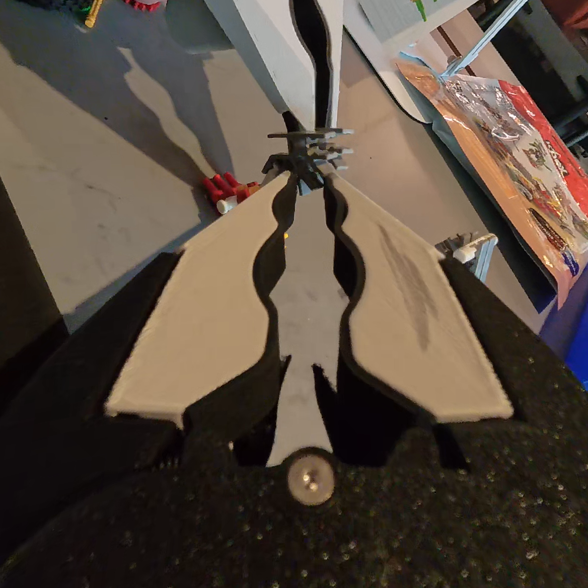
> How far is the surface at <341, 299> away from the surface at <512, 131> (centimetres)? Round it. Say it as you would aloud.
thirty-seven centimetres
> Where along the depth axis is the surface at <408, 420>, counting from the camera (centimetres)? Round it. Say it as you would aloud.
seven centimetres
> Check whether the distance from the camera to the surface at <63, 280> exceeds 28 centimetres. Return a boolean.
false
